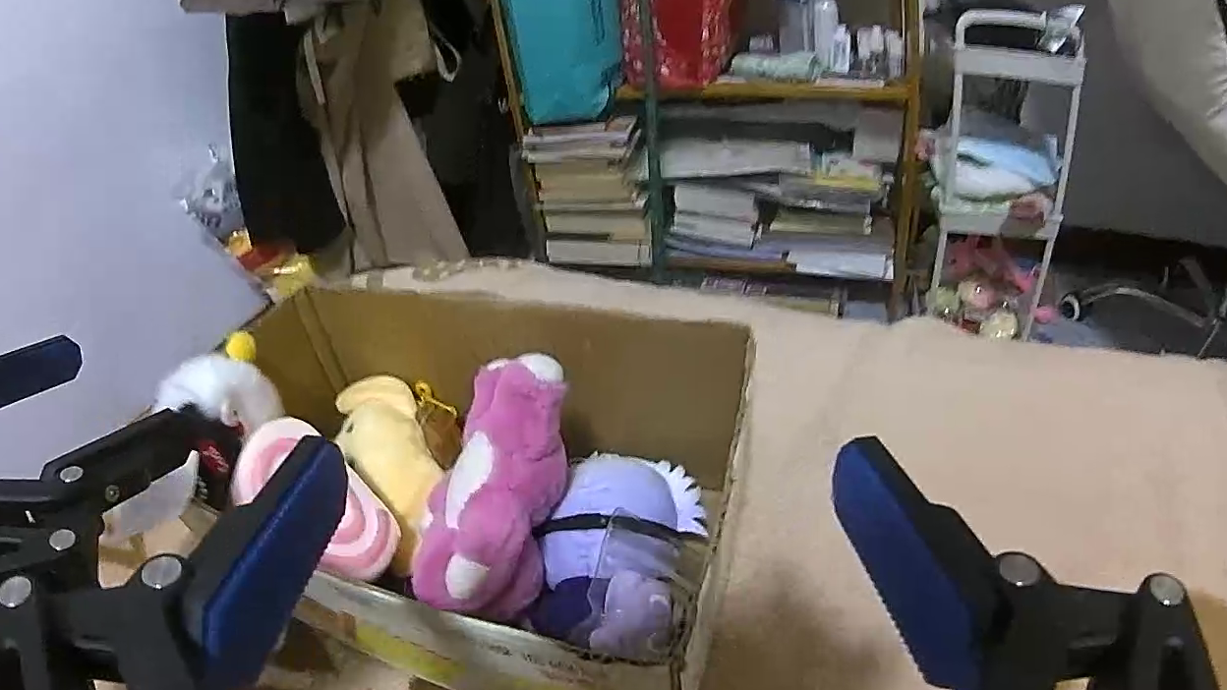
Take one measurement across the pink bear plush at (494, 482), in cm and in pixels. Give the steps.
Physical span ≈ 4.5 cm
Opposite edges: (450, 471), (560, 499)
Span in pixels = √((560 − 450)² + (499 − 471)²) = 114 px
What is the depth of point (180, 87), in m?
0.98
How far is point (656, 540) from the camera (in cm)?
22.9
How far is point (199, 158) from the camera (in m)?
1.04
